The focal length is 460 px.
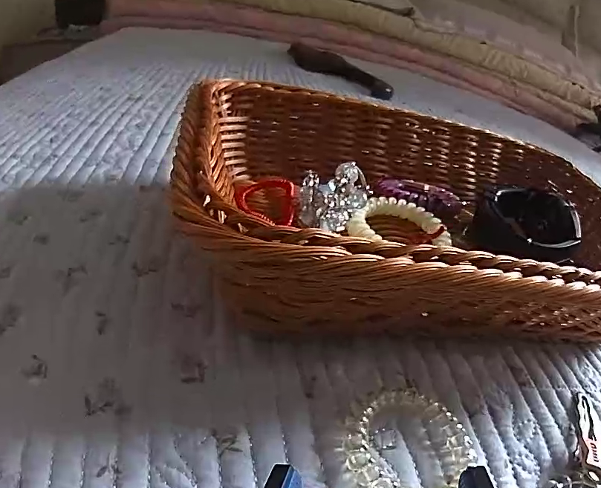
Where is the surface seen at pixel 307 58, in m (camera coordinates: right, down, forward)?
(0.001, -0.339, 0.787)

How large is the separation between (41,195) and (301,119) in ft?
0.541

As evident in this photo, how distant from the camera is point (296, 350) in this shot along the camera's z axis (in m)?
0.179

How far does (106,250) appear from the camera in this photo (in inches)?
8.31

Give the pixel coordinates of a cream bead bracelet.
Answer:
(402, 220)

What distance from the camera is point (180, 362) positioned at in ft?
0.531

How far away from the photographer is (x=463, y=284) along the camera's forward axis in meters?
0.144

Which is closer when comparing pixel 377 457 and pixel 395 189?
pixel 377 457

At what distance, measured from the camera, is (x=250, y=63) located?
0.694m

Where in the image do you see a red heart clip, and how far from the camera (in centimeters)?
[268,202], 25.0 centimeters

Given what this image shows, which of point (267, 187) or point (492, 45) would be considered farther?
point (492, 45)

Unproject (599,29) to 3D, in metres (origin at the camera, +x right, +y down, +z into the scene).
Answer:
(1.244, -1.077, 1.601)

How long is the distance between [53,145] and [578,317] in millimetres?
365

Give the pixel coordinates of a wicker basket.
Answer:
[431, 295]

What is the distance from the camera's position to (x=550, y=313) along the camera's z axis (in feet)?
0.612

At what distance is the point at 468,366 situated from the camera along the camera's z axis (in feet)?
0.622

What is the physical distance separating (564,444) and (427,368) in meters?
0.071

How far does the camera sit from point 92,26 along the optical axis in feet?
4.888

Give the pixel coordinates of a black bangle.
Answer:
[524, 220]

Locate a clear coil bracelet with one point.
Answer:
(405, 451)

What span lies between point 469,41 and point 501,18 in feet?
0.889

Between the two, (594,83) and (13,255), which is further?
(594,83)
